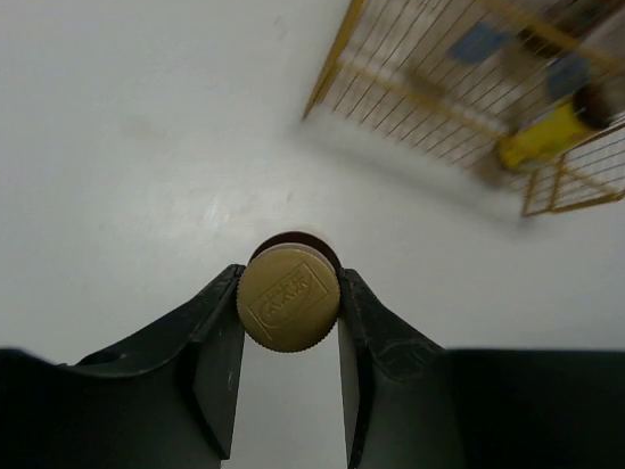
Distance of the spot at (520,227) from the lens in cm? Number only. 45.9
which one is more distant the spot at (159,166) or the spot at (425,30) spot at (425,30)
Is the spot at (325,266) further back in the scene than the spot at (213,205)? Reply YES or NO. NO
